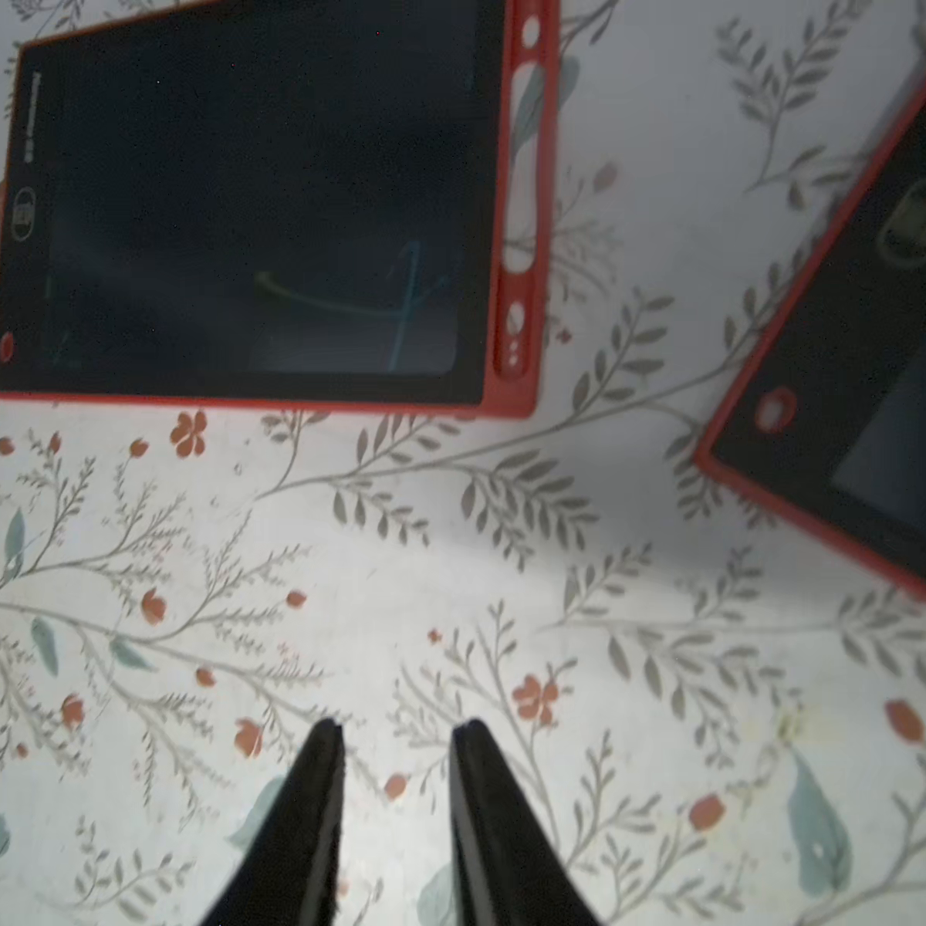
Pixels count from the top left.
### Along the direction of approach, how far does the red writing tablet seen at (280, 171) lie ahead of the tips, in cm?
approx. 13.6 centimetres

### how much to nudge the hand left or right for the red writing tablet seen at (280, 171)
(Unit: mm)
left: 44 millimetres

